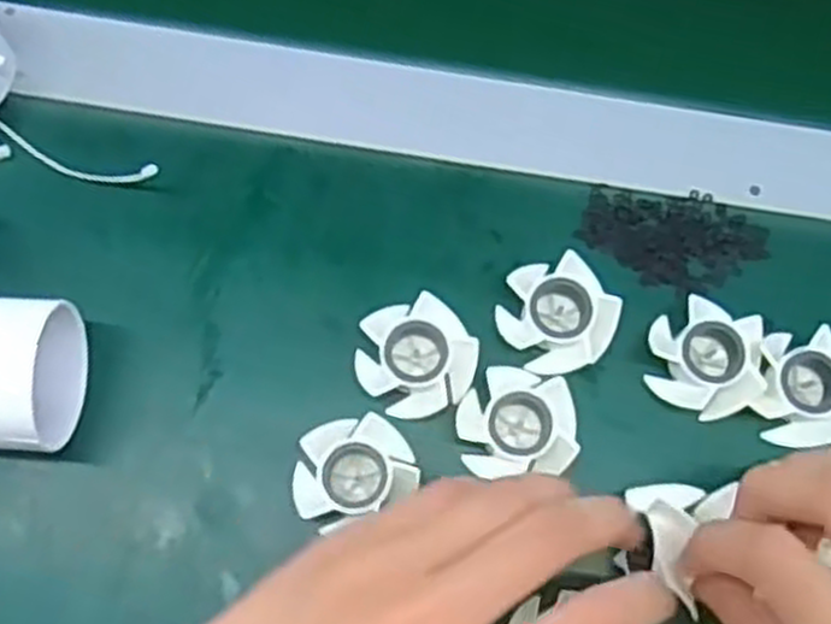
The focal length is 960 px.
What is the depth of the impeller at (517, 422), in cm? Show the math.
Edge pixels: (455, 422), (577, 422)
True size ≈ 4.3 cm
Size in the image = 577 − 455 = 122 px
Distance from the camera = focal length × true size ÷ size in the image = 960 × 4.3 ÷ 122 = 33.8 cm
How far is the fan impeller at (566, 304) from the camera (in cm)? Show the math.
Edge pixels: (494, 312), (622, 312)
True size ≈ 4.6 cm
Size in the image = 622 − 494 = 128 px
Distance from the camera = focal length × true size ÷ size in the image = 960 × 4.6 ÷ 128 = 34.5 cm
